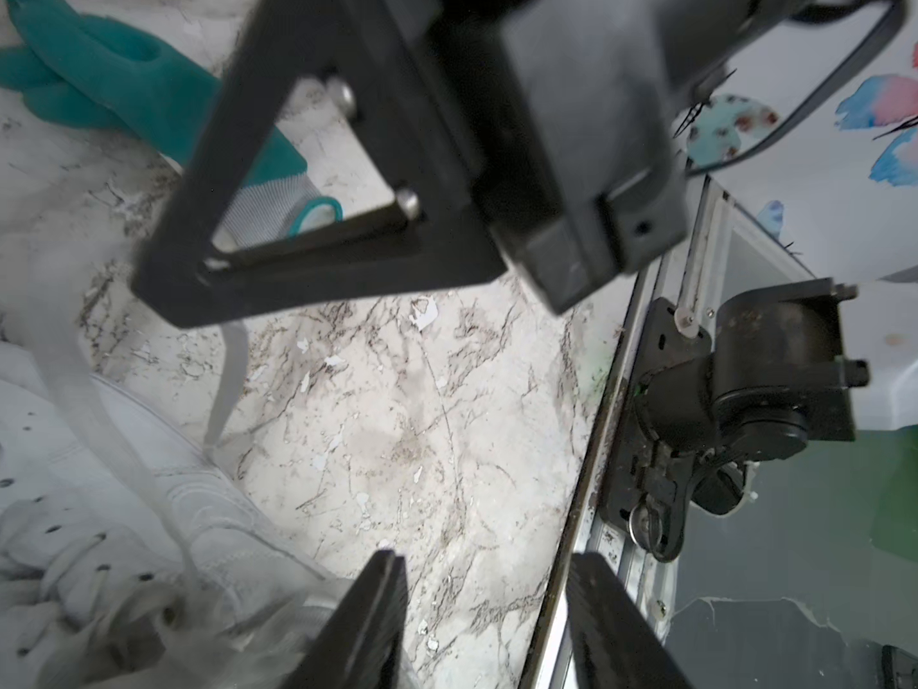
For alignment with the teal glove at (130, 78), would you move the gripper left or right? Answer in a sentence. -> Relative to my fingers, the teal glove at (130, 78) is on my left.
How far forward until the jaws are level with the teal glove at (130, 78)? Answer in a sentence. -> To be level with the teal glove at (130, 78), the gripper must still advance 20.2 centimeters.
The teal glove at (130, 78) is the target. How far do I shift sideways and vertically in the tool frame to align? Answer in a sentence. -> The gripper should go 19.2 centimeters to the left and 9.4 centimeters up.
